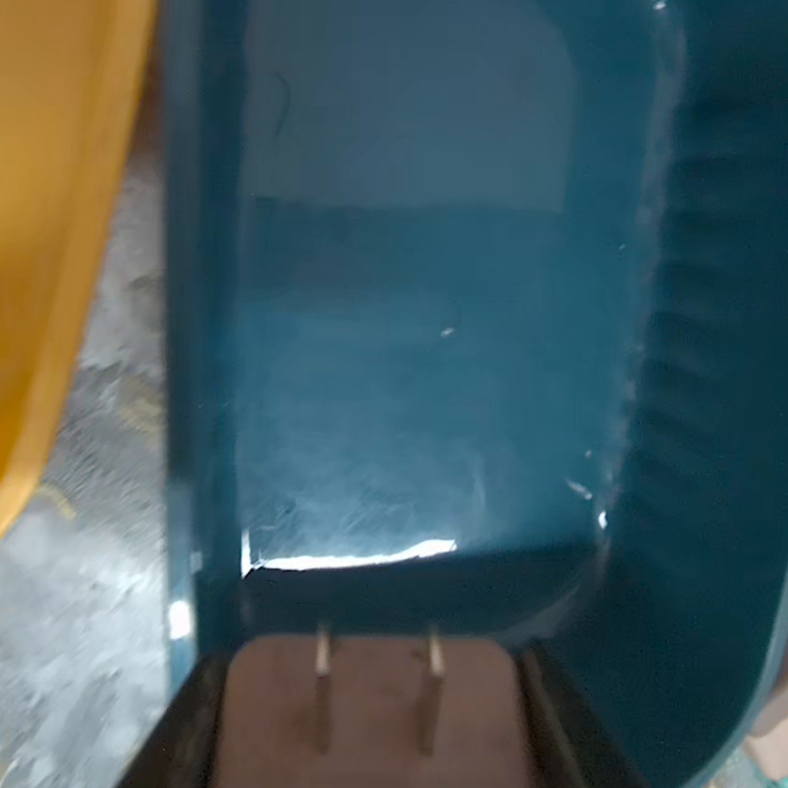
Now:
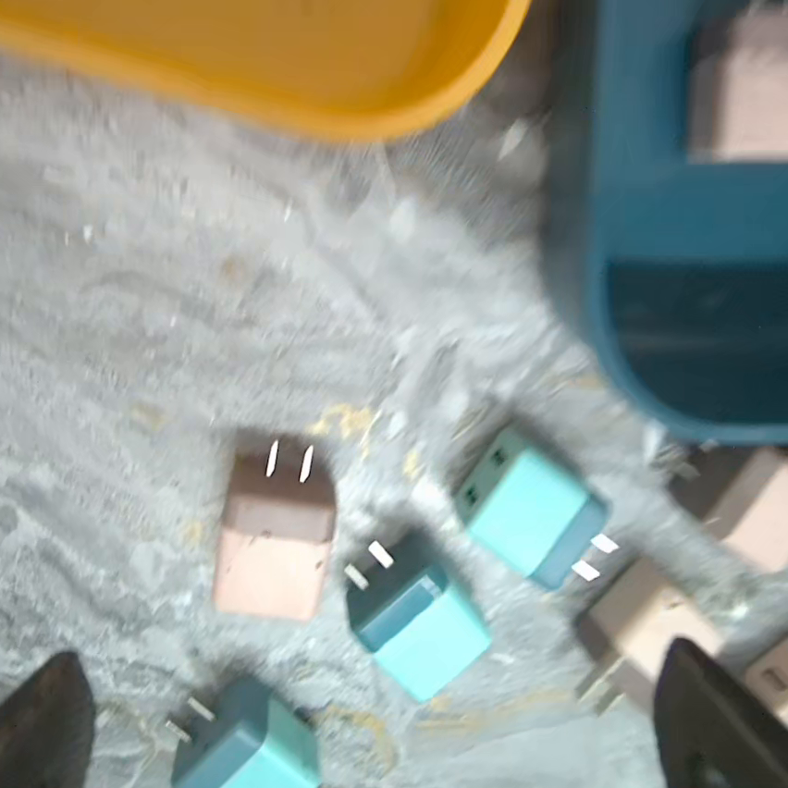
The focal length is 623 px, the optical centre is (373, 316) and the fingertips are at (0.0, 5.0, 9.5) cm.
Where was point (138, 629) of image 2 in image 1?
out of view
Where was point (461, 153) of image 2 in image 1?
[109, 457]
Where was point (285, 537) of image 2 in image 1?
out of view
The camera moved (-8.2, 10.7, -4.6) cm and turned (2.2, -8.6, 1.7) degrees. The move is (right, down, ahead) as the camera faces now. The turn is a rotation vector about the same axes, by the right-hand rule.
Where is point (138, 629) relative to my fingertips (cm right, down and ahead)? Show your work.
In image 1: out of view, so can't triangulate
Estimated depth ~ 25.6 cm
Right of the camera ~ -9.7 cm
Down from the camera ~ 12.0 cm
Offset = (right, down, depth) - fingertips = (-9.7, 12.0, 25.6) - (0.0, 5.0, 9.5) = (-9.7, 7.0, 16.1) cm
If I closed now, would that point be between the fingertips? no
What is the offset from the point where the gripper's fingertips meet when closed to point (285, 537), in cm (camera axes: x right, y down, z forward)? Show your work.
In image 1: out of view, so can't triangulate
Estimated depth ~ 23.1 cm
Right of the camera ~ -3.3 cm
Down from the camera ~ 7.7 cm
Offset = (right, down, depth) - fingertips = (-3.3, 7.7, 23.1) - (0.0, 5.0, 9.5) = (-3.3, 2.7, 13.6) cm
If I closed now, would that point be between the fingertips? no
